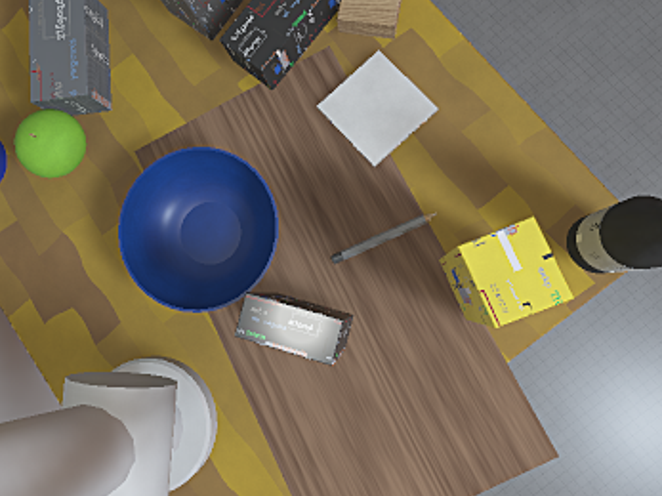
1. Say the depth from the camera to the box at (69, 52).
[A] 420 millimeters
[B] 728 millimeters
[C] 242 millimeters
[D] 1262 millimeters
[B] 728 millimeters
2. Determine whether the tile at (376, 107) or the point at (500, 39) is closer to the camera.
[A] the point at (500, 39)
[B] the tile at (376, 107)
[B] the tile at (376, 107)
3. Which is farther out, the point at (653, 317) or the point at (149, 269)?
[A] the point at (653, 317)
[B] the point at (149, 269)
[A] the point at (653, 317)
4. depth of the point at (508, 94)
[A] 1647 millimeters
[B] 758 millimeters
[B] 758 millimeters
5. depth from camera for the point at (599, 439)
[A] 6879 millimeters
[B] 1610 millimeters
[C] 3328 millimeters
[B] 1610 millimeters
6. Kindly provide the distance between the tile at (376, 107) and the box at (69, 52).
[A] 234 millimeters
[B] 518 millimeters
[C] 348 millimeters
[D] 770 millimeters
[C] 348 millimeters
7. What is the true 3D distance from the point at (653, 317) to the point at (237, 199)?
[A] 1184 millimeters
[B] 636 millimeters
[A] 1184 millimeters
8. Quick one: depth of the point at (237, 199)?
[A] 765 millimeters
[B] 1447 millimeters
[A] 765 millimeters
